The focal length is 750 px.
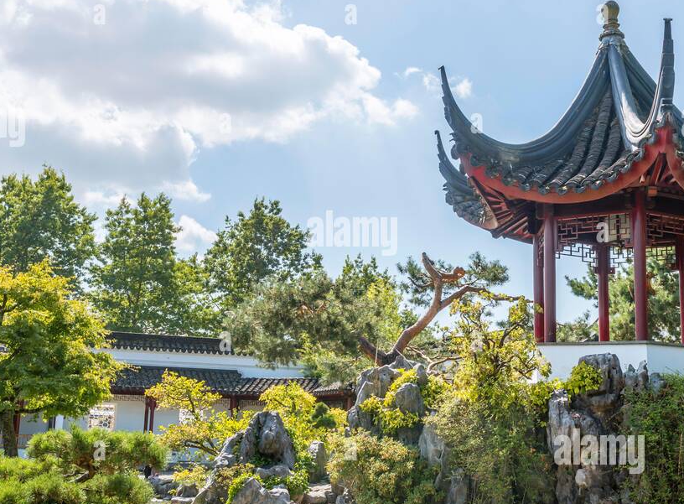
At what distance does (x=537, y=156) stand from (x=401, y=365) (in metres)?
4.27

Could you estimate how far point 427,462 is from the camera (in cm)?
988

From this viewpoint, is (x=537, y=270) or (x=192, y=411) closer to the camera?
(x=537, y=270)

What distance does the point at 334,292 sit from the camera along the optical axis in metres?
15.8

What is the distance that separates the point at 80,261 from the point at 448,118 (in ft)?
96.0

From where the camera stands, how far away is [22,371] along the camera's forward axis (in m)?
10.9

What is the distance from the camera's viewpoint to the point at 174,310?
35.1m

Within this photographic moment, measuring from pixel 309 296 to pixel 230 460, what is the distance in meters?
5.57

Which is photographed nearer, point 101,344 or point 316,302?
point 101,344

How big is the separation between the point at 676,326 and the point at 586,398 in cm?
620

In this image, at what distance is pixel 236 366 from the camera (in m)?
25.2

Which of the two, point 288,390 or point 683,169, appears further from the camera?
point 288,390

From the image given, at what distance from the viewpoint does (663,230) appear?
446 inches

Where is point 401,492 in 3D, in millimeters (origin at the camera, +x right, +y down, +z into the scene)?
(796, 3193, 9813)

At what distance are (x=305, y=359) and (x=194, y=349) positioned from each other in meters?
7.27

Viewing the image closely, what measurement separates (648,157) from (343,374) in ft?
29.0

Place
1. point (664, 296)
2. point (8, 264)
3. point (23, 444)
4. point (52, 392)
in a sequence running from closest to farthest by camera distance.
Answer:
point (52, 392) < point (664, 296) < point (23, 444) < point (8, 264)

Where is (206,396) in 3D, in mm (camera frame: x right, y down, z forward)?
(-2783, 2969, 15324)

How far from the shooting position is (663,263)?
13.5m

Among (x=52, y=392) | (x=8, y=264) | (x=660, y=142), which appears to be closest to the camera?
(x=660, y=142)

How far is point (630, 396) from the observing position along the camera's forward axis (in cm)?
878

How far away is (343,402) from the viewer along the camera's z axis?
21034 millimetres

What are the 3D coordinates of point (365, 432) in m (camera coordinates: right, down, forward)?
(0.33, 2.53, 10.42)
